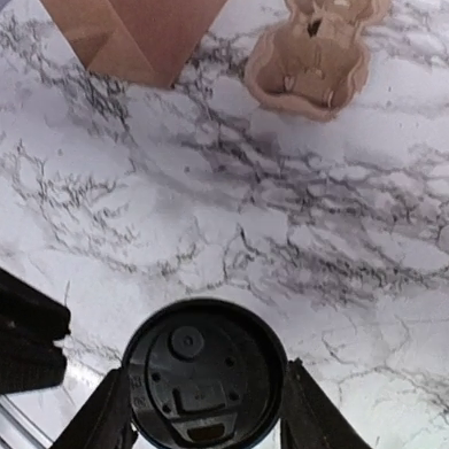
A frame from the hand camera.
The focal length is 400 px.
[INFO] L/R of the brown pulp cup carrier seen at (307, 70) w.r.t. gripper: right
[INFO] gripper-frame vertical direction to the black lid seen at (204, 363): down
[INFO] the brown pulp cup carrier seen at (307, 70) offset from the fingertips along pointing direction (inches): 12.5
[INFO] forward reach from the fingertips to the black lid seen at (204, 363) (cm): 6.0
